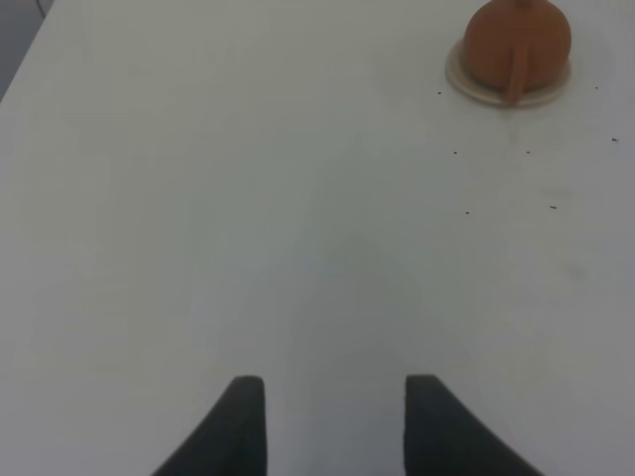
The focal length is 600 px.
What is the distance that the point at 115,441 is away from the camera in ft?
1.19

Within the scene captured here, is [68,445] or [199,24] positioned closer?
[68,445]

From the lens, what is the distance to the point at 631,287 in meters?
0.38

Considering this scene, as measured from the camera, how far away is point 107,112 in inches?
21.49

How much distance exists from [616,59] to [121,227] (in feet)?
1.38

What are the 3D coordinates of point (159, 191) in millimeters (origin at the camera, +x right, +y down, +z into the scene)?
(-125, -35, 480)

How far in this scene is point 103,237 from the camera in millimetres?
459

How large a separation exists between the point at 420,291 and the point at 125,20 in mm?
438

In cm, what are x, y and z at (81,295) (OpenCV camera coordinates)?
(-16.6, 4.1, 42.9)

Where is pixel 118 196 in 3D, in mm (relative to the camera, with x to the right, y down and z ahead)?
(-157, -32, 482)

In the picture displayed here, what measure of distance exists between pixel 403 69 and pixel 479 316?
242 millimetres

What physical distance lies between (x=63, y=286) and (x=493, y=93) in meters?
0.37

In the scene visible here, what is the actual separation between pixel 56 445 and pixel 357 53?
39.5 centimetres

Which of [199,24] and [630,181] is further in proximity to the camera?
[199,24]

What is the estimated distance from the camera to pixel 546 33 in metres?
0.48

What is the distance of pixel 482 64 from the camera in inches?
20.00

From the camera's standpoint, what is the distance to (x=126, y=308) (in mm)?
417

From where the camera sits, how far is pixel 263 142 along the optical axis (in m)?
0.50

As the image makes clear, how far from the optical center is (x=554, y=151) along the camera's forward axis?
449mm

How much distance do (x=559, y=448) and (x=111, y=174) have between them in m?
0.38

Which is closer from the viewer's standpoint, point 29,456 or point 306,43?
point 29,456
